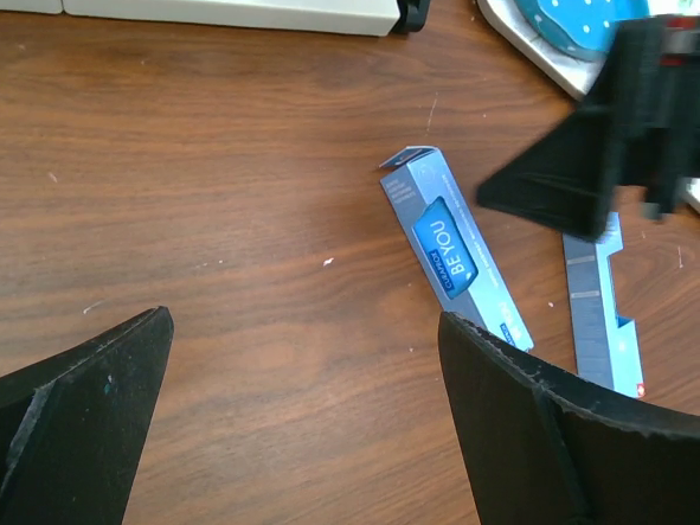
After going 100 mm forward, am I still short of the blue carton at x=422, y=190? -> yes
Relative to my gripper, is the blue carton at x=422, y=190 on the left or the right? -> right
